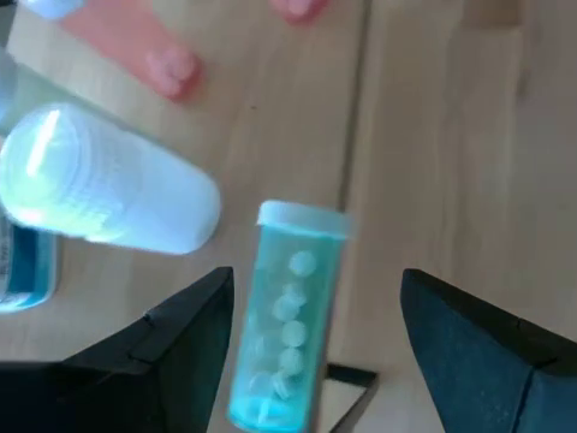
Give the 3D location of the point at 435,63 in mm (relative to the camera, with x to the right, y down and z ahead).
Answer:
(104, -109, 275)

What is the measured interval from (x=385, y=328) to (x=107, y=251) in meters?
0.177

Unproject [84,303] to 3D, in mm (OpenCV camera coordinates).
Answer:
(-83, 35, 157)

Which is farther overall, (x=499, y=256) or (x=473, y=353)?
(x=499, y=256)

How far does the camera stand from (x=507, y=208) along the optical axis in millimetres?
240

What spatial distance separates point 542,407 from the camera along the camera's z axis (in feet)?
0.188

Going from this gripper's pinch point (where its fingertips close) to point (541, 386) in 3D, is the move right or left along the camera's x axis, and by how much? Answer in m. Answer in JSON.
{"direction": "right", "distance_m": 0.028}

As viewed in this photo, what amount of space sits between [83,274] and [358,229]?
17.5 centimetres

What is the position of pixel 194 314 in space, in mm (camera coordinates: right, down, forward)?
(-18, 19, 75)

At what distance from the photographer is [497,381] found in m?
0.067

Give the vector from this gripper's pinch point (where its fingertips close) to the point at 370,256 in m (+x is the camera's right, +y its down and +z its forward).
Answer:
(0.046, 0.007, 0.156)

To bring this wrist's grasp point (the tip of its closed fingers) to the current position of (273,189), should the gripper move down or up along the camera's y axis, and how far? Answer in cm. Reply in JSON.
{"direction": "up", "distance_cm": 2.9}

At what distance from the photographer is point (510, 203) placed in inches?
9.47

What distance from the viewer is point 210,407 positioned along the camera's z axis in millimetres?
85

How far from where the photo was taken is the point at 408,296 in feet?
0.341

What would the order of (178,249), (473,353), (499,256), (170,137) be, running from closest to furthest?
1. (473,353)
2. (178,249)
3. (170,137)
4. (499,256)

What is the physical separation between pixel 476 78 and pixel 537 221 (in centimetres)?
10.4

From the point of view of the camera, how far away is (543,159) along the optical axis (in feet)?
0.782

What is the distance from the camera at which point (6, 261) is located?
14.5cm

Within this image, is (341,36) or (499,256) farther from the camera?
(499,256)

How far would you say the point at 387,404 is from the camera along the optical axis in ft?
0.798

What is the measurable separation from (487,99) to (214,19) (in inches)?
7.48

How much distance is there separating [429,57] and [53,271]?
0.268 metres

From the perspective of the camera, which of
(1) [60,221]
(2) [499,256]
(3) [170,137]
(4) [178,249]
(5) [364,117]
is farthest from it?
(5) [364,117]

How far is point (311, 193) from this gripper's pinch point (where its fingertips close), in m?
0.035

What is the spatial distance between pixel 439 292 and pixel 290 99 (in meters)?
0.086

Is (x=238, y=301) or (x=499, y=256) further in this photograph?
(x=499, y=256)
